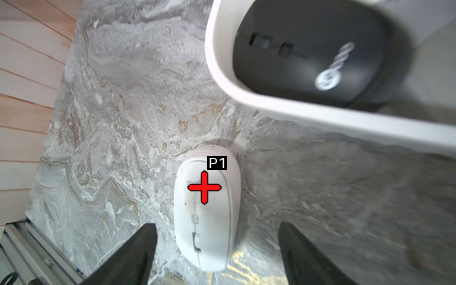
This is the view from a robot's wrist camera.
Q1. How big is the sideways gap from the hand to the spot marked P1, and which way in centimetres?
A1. left by 1.3

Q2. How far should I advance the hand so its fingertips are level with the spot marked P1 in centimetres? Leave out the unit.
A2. 3.7

